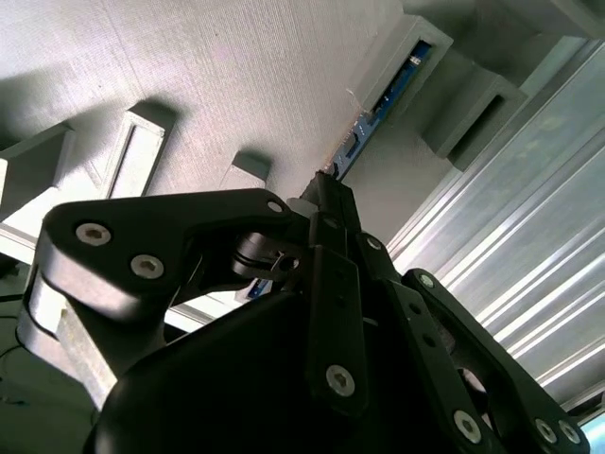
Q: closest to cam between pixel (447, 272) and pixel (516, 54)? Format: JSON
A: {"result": "pixel (516, 54)"}
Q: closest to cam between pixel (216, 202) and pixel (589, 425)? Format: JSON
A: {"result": "pixel (216, 202)"}
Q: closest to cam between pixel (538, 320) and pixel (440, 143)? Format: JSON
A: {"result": "pixel (440, 143)"}
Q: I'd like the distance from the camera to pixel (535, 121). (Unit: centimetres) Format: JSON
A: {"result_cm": 16.7}
